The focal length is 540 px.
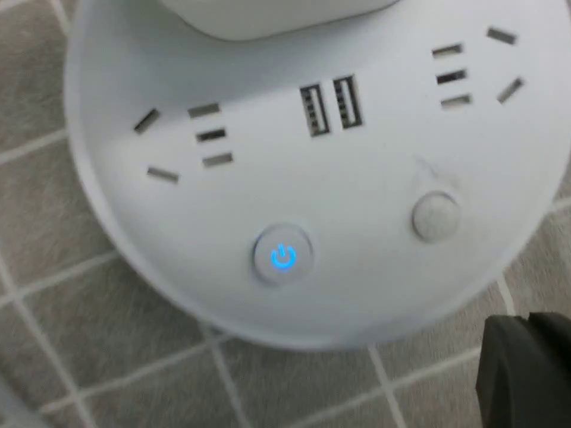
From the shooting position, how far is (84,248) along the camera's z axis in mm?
168

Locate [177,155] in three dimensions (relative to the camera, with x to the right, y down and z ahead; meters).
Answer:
(-0.027, -0.015, 0.140)

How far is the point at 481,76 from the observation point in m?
0.14

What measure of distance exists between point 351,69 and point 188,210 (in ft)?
0.18

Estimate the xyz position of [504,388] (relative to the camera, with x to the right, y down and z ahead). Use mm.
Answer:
(40, 32, 97)

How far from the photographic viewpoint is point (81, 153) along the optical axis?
140 mm

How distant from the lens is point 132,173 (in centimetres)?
14.1

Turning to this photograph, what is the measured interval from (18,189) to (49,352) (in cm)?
5.2

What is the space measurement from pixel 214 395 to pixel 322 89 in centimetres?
10.7

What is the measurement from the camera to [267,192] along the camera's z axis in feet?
0.46

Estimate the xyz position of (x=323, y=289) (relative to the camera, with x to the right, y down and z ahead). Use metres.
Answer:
(0.010, 0.020, 0.145)

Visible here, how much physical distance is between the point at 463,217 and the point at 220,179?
2.58 inches

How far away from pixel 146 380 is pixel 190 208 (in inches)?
2.73

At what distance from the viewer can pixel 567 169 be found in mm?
164

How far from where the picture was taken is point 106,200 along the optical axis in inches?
5.57

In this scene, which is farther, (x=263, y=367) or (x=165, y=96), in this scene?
(x=263, y=367)

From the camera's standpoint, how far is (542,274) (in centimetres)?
17.2

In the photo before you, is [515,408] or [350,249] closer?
[515,408]

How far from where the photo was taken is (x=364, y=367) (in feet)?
0.59

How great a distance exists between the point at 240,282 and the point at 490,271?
0.07 meters

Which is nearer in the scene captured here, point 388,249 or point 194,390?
point 388,249

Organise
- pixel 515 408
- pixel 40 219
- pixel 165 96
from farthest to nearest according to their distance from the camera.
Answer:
pixel 40 219 > pixel 165 96 > pixel 515 408

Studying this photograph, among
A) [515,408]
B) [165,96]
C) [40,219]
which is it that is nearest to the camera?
[515,408]
